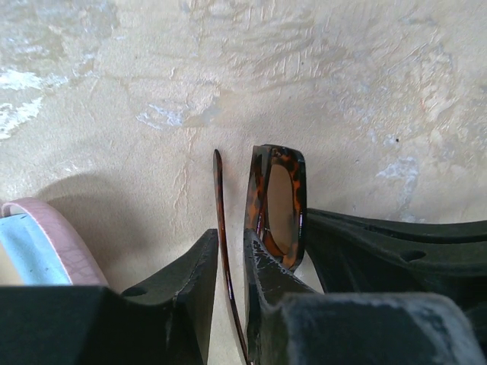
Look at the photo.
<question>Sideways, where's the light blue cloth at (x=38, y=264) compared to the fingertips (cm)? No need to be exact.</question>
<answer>10 cm left</answer>
